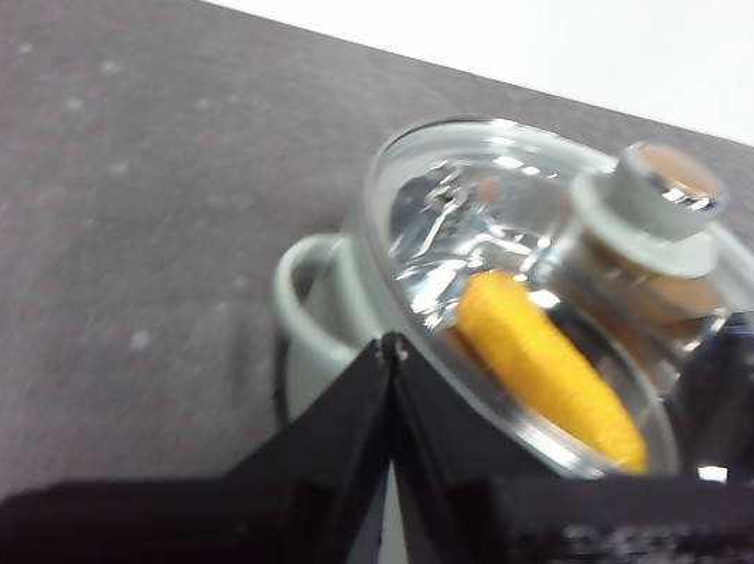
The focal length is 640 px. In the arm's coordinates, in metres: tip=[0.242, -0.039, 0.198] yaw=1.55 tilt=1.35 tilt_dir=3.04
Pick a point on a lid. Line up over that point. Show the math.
Lid: at (493, 211)
Spot straight below the gripper: below the image
Gap right in the image: about 0.097 m
Gap up in the image: about 0.231 m
Image right, in the arm's axes = (cos(yaw), sin(yaw)) = (cos(1.55), sin(1.55)) = (0.021, 1.000)
Image up, in the arm's axes = (-sin(yaw), cos(yaw)) = (-1.000, 0.021)
Move = gap right * image right + gap up * image up = 0.097 * (0.021, 1.000) + 0.231 * (-1.000, 0.021) = (-0.229, 0.102) m
Goal = tip + move = (0.242, -0.039) + (-0.229, 0.102) = (0.013, 0.063) m
Length of the move = sqrt((-0.229)^2 + 0.102^2) = 0.251 m
Lined up before moving (within 0.02 m)? 0.251 >= 0.02, so no
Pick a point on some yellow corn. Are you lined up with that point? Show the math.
Yellow corn: at (542, 368)
Spot straight below the gripper: below the image
Gap right in the image: about 0.121 m
Gap up in the image: about 0.134 m
Image right, in the arm's axes = (cos(yaw), sin(yaw)) = (cos(1.55), sin(1.55)) = (0.021, 1.000)
Image up, in the arm's axes = (-sin(yaw), cos(yaw)) = (-1.000, 0.021)
Move = gap right * image right + gap up * image up = 0.121 * (0.021, 1.000) + 0.134 * (-1.000, 0.021) = (-0.131, 0.124) m
Goal = tip + move = (0.242, -0.039) + (-0.131, 0.124) = (0.111, 0.085) m
Length of the move = sqrt((-0.131)^2 + 0.124^2) = 0.180 m
Lined up (within 0.02 m)? 0.180 >= 0.02, so no
